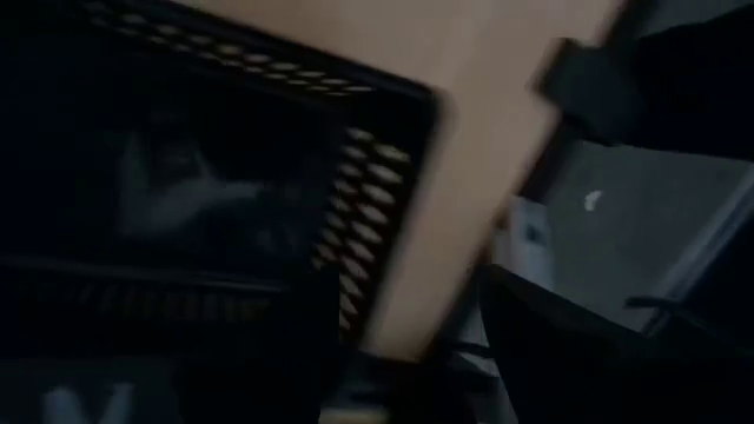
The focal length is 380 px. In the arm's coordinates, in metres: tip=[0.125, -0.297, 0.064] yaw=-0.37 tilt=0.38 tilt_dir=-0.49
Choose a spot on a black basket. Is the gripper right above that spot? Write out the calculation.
Black basket: pixel (224, 187)
Going straight down, the gripper lands at: (354, 213)
Gap right in the picture ≈ -0.048 m
Gap up in the picture ≈ 0.017 m
Picture right, in the arm's axes = (cos(yaw), sin(yaw)) = (cos(-0.37), sin(-0.37)) = (0.932, -0.362)
Picture up, in the arm's axes = (-sin(yaw), cos(yaw)) = (0.362, 0.932)
Move = gap right × picture right + gap up × picture up = -0.048 × (0.932, -0.362) + 0.017 × (0.362, 0.932) = (-0.039, 0.033) m
New position = tip + move = (0.125, -0.297) + (-0.039, 0.033) = (0.086, -0.264) m
Length of the move = √((-0.039)² + 0.033²) = 0.051 m
Lined up (within 0.02 m)? 0.051 ≥ 0.02, so no
